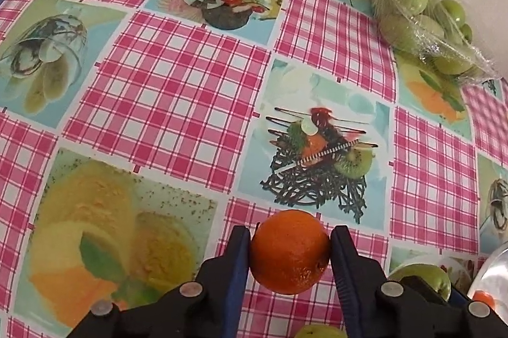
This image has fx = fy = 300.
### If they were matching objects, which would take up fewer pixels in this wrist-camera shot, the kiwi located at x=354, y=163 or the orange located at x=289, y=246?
the kiwi

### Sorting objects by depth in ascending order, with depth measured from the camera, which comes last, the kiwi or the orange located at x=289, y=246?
the kiwi

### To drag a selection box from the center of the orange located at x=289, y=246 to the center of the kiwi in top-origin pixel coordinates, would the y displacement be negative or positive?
negative

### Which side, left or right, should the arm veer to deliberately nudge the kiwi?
right

